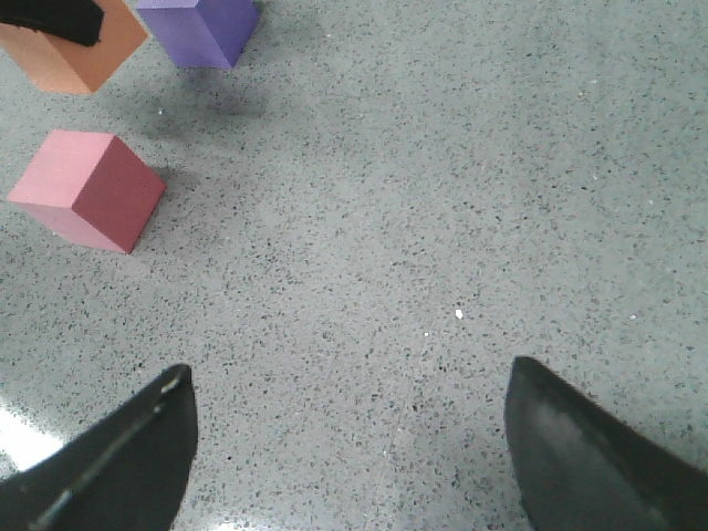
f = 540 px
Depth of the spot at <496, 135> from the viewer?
34.7 cm.

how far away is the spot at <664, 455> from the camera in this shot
7.9 cm.

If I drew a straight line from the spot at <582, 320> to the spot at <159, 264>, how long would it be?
26.7 cm.

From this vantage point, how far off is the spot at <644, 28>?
35.5 cm.

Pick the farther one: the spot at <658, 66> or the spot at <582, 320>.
The spot at <658, 66>.

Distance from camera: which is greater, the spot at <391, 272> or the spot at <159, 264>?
The spot at <159, 264>.

